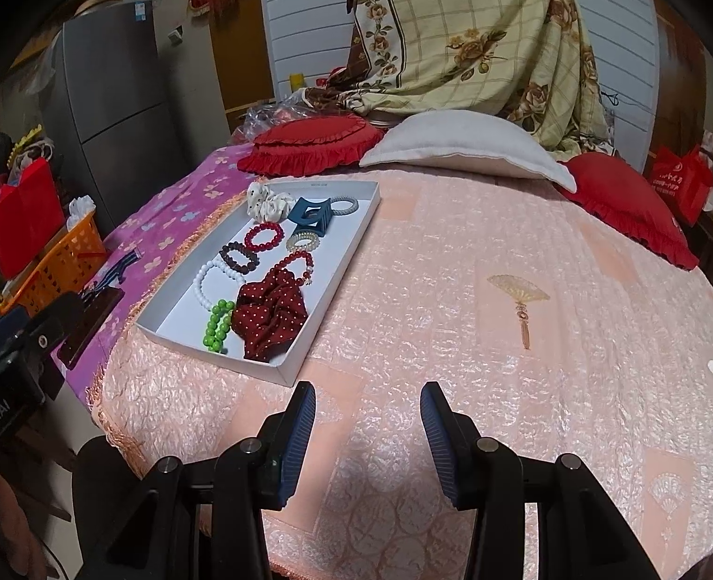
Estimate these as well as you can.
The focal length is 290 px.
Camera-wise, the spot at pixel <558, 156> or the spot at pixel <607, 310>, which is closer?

The spot at pixel <607, 310>

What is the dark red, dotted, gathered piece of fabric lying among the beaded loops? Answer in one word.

Scrunchie

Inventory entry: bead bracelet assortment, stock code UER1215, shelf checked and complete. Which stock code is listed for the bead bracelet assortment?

The stock code listed is UER1215.

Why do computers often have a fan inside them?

A fan moves air through the computer to carry heat away from parts such as the processor.

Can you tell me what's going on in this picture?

Two black gripper jaws reach over a bed with a shiny pink cover, where a shallow white box of bracelets and hair accessories sits near some red and white pillows.

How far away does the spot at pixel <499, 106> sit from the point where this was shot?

Approx. 0.768 m

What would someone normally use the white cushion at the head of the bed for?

It is normally used to rest the head on while sleeping or lying down.

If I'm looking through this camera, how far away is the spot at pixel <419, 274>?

Approx. 0.315 m

